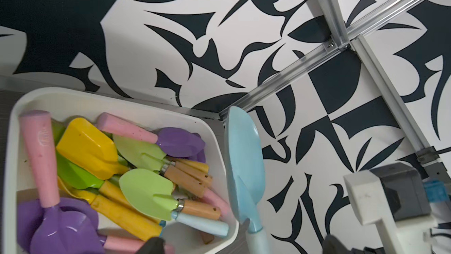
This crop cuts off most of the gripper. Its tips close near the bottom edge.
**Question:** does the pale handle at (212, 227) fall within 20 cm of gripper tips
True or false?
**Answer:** false

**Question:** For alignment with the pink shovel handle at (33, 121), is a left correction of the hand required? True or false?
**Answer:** true

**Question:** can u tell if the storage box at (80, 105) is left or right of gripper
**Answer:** left

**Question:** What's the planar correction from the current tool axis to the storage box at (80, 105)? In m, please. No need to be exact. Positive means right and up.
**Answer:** (-0.22, -0.04)

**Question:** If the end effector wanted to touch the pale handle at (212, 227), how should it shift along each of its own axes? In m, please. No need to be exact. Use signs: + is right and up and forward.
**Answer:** (-0.05, -0.27, 0.23)

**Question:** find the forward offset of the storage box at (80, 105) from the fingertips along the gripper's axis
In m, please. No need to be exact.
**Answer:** 0.23

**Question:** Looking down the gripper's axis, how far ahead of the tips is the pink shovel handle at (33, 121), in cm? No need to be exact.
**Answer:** 15

